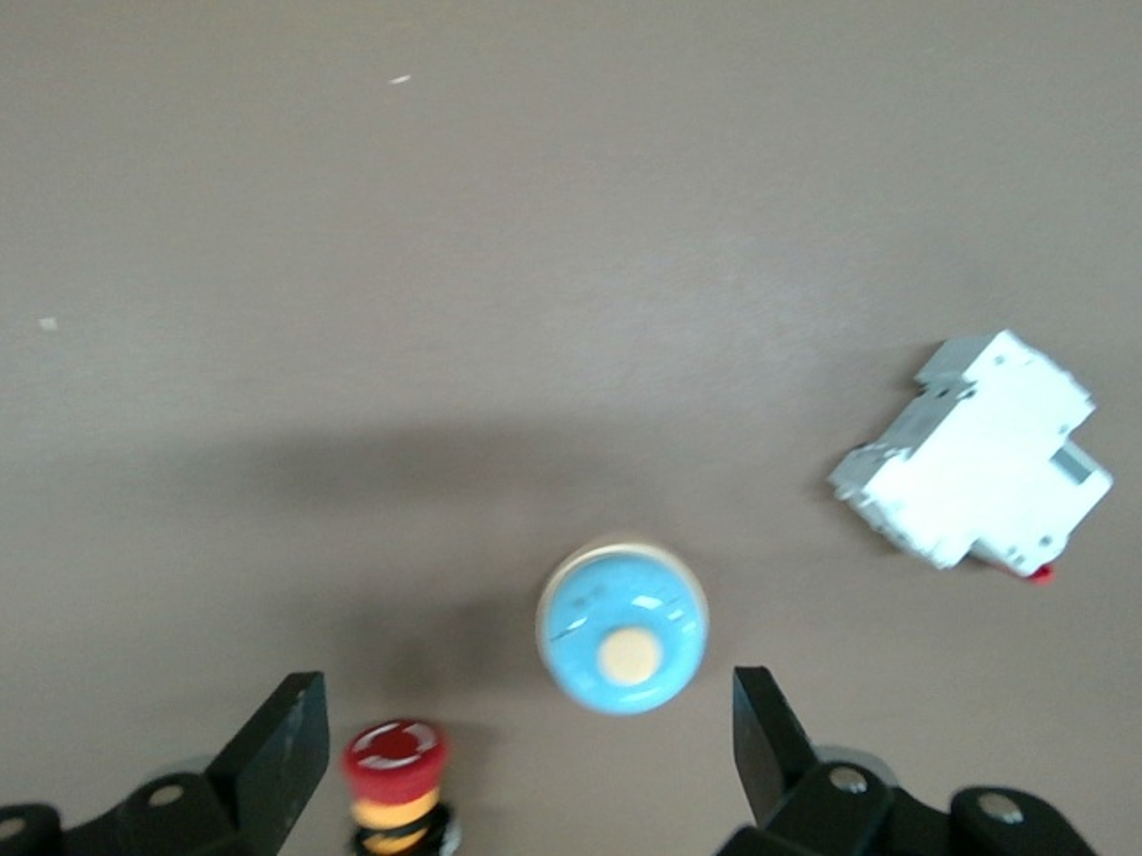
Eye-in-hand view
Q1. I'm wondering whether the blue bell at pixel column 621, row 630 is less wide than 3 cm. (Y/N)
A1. N

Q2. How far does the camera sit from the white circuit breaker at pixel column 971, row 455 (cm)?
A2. Roughly 23.7 cm from the viewpoint.

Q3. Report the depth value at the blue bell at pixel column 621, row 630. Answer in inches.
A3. Roughly 9.3 in.

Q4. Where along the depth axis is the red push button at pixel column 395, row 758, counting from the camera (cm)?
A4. It's about 25.3 cm away.

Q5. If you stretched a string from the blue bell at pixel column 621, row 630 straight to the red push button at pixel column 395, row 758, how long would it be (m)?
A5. Just about 0.099 m.

